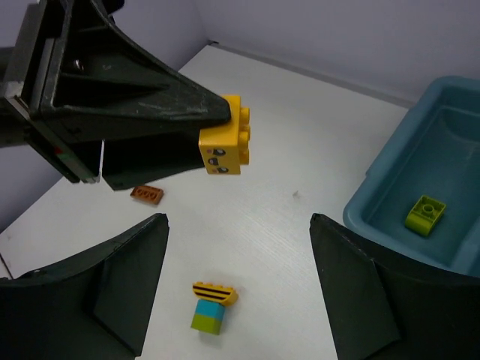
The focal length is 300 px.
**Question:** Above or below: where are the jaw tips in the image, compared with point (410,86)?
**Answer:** below

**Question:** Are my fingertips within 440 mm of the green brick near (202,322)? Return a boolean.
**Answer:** true

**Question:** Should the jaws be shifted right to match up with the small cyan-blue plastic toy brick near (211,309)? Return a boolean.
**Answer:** false

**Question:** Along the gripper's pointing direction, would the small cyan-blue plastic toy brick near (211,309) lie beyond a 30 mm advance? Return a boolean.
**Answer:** true

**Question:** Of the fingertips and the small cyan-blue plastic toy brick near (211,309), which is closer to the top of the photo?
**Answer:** the fingertips

